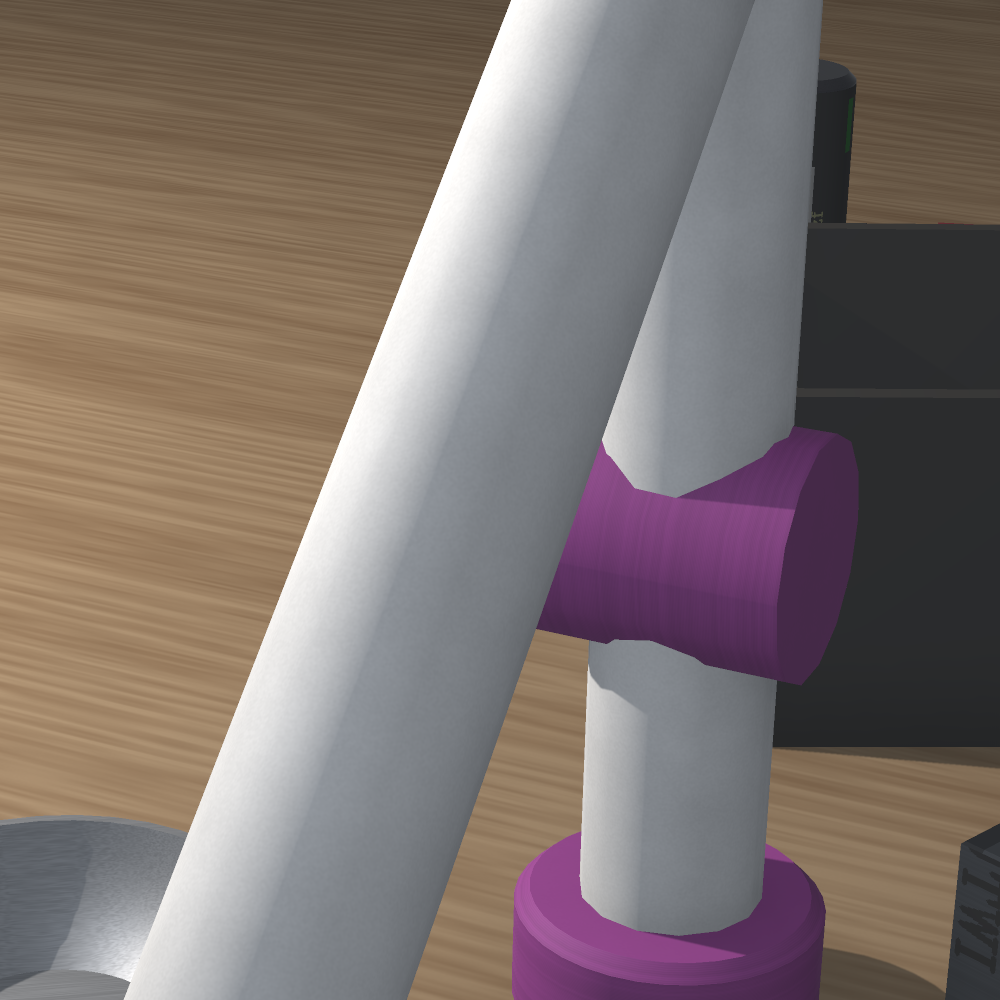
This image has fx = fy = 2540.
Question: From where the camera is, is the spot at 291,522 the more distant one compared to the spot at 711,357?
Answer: yes

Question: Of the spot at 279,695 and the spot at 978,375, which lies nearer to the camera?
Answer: the spot at 279,695

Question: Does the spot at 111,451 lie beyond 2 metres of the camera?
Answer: no

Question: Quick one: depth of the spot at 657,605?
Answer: 0.609 metres

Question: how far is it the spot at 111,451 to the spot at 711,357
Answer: 0.515 metres

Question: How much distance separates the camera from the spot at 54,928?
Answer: 0.689 metres

